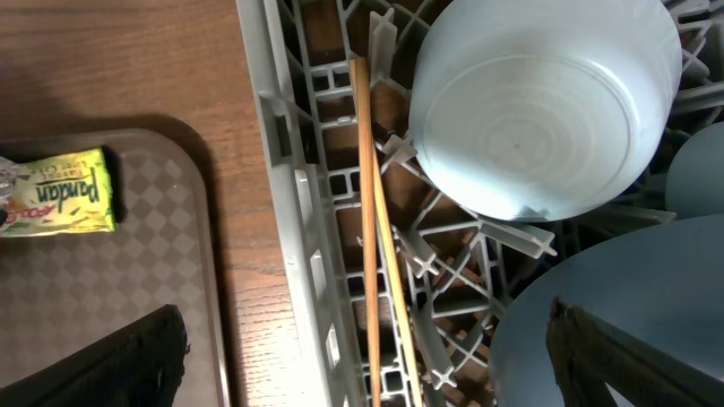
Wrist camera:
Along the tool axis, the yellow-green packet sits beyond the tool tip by 15 cm.
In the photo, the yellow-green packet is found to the left of the gripper.
